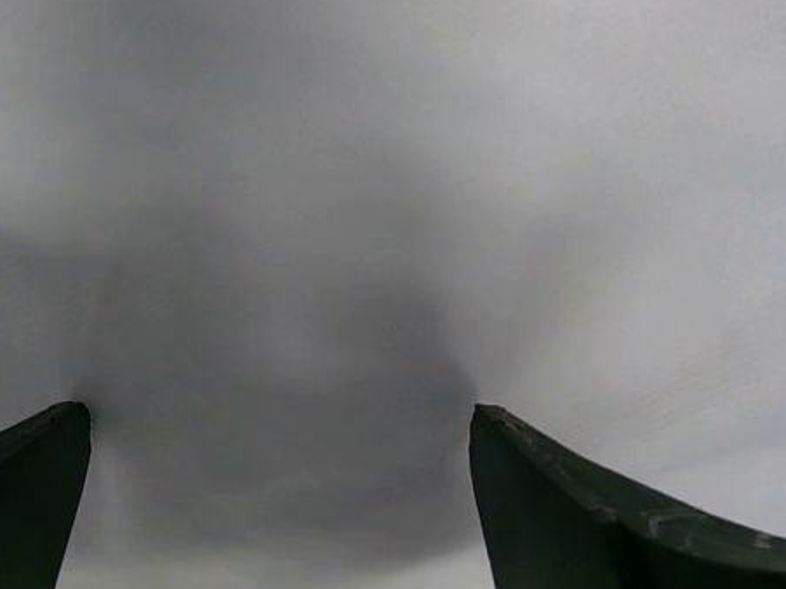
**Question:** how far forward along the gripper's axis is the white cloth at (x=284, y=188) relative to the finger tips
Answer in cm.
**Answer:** 1.9cm

